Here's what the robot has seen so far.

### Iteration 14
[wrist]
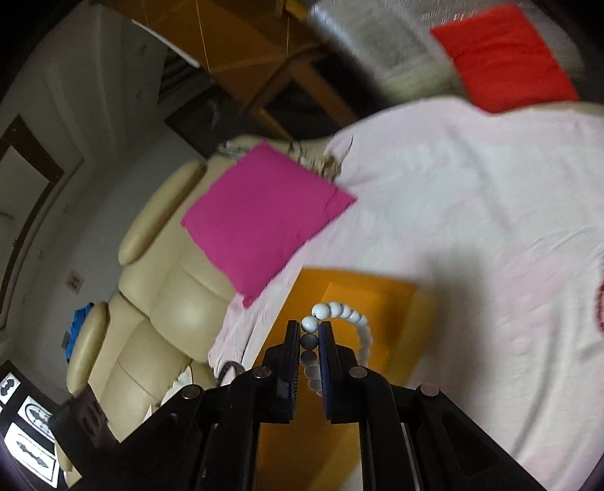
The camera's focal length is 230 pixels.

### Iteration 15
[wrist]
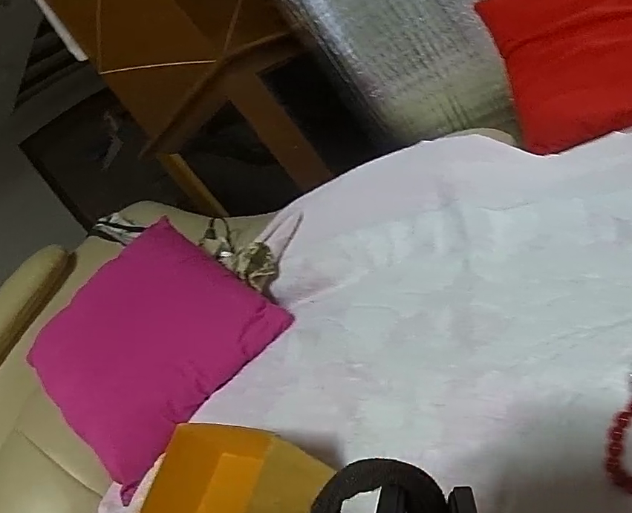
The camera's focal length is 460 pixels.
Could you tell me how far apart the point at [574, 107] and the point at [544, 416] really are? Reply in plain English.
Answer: Approximately 60.1 cm.
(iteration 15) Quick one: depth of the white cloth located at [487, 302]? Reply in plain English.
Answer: The depth is 37.4 cm.
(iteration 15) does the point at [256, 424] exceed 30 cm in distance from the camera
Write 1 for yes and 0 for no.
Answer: 1
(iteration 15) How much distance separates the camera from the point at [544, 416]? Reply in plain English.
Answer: Roughly 23.6 cm.
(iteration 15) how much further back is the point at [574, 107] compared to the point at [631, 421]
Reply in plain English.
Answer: Roughly 45.0 cm.
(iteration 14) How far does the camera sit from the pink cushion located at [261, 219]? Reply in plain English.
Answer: Maybe 56.5 cm.
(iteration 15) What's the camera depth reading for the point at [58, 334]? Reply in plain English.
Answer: Somewhere near 72.5 cm.
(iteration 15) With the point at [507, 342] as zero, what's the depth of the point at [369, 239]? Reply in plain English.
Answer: 35.4 cm.
